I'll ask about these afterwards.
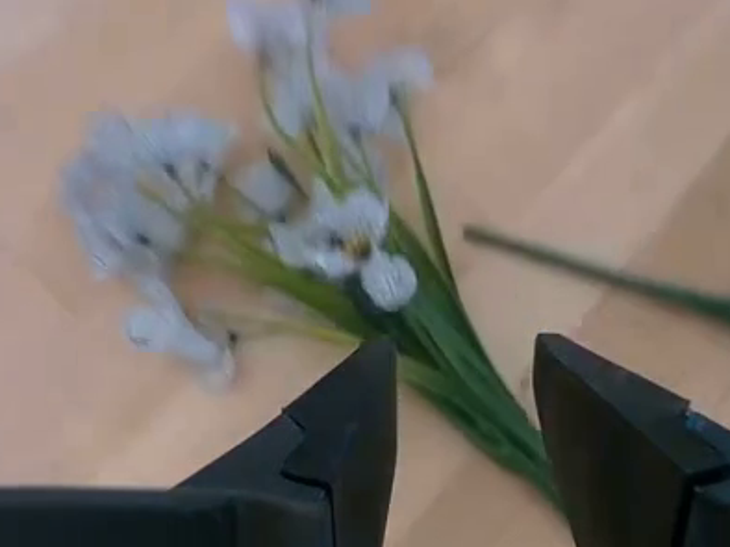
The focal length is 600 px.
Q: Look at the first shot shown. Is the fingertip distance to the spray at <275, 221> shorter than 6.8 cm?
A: no
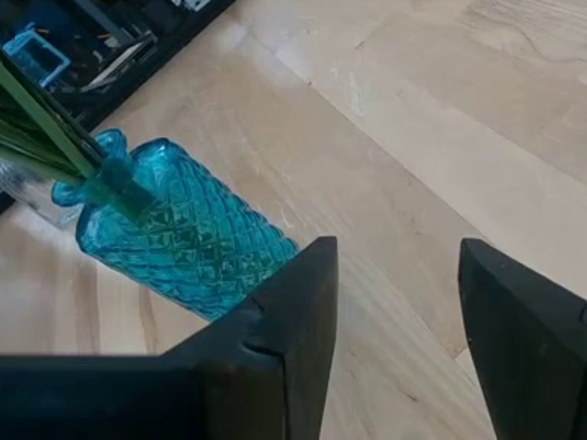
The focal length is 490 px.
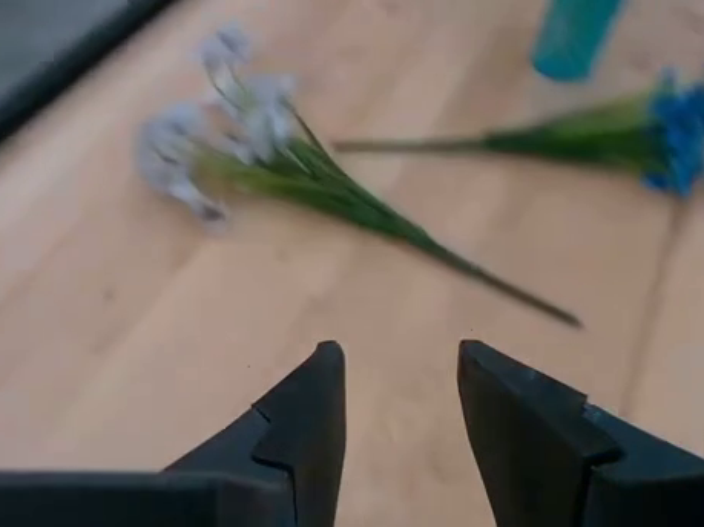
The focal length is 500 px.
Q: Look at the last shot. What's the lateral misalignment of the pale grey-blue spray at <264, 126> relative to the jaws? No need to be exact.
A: left: 8 cm
